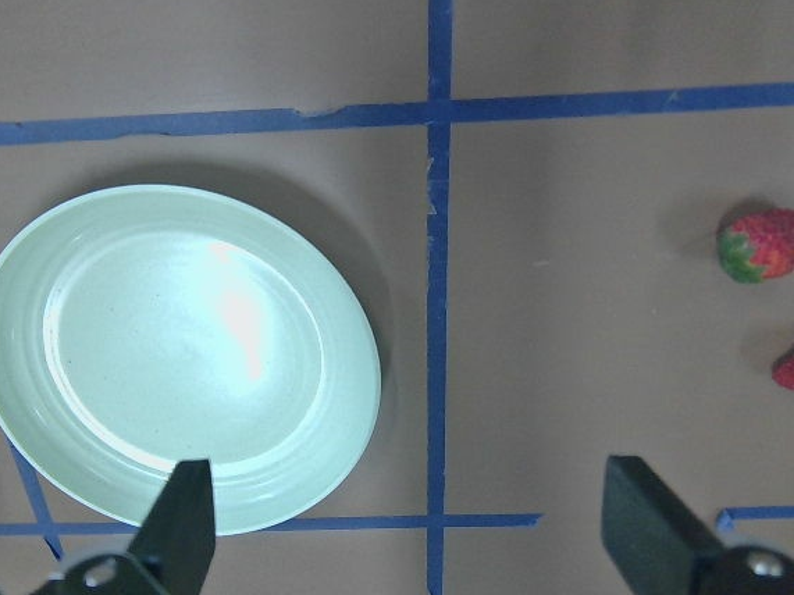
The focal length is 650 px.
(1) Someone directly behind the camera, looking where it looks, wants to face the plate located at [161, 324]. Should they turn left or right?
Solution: left
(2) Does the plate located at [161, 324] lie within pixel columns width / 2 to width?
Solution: no
